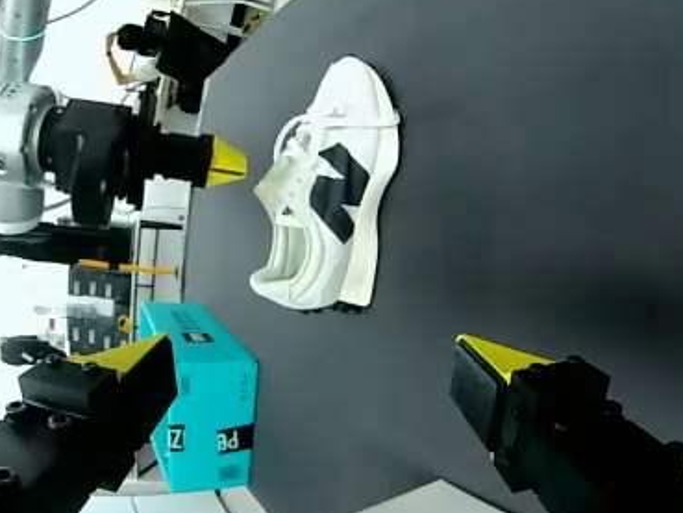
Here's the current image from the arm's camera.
What's the distance from my viewpoint to the shoe near 328,204?
Options: 7.9 cm | 38.1 cm | 17.3 cm

38.1 cm

What's farther from the viewpoint: the point at 593,26 or the point at 126,125?
Options: the point at 126,125 | the point at 593,26

the point at 126,125

Where along the depth axis is the point at 99,87, counting from the camera?
Options: 263.1 cm | 528.7 cm

263.1 cm

Quick check: how far is the point at 521,171 from the shoe near 328,204?
Options: 30.2 cm | 80.8 cm | 49.4 cm | 18.5 cm

18.5 cm

Kindly provide the distance between the point at 593,26 and the point at 184,69.
Options: 119.5 cm | 56.7 cm | 530.8 cm | 251.9 cm

251.9 cm

